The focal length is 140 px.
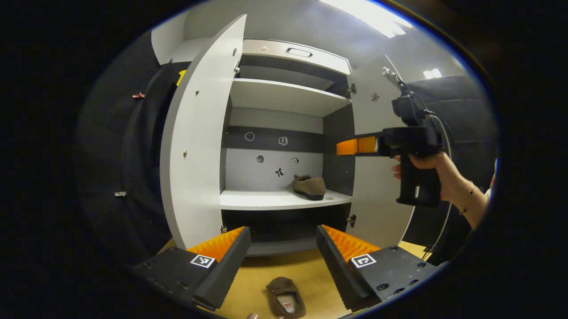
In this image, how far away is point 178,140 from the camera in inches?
5.11

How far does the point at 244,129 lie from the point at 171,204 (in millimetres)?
588

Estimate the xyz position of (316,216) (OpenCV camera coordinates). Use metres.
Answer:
(0.175, 0.335, 0.697)

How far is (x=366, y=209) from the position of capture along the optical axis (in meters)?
0.39

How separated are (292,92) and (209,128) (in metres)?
0.36

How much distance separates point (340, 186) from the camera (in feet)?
1.90

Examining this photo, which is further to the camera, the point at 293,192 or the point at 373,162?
the point at 293,192

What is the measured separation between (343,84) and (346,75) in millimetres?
54

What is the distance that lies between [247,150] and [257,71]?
438mm

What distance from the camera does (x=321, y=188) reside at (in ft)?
1.51

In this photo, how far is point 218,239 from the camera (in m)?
0.10

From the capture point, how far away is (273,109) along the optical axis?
25.84 inches

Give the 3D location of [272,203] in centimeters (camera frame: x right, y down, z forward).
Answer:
(-3.6, 15.0, 43.2)

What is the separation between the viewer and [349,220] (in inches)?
17.41

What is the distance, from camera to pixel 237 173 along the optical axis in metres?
0.64

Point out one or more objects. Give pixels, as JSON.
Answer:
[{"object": "tan floor", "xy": [266, 279]}]

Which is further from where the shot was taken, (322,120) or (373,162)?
(322,120)

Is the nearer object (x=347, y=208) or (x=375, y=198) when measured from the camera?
(x=375, y=198)
